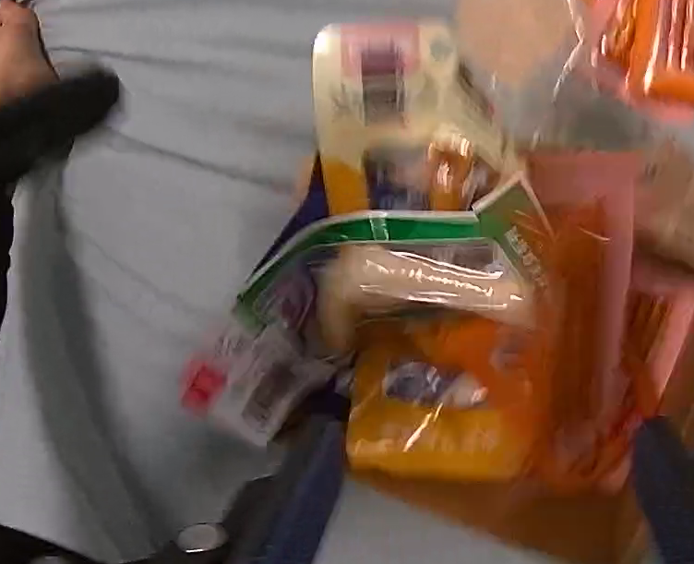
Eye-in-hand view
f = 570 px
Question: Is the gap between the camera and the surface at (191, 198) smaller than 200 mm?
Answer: no

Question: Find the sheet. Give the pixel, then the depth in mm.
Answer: (158, 162), 351 mm

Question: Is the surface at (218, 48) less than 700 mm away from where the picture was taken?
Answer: yes

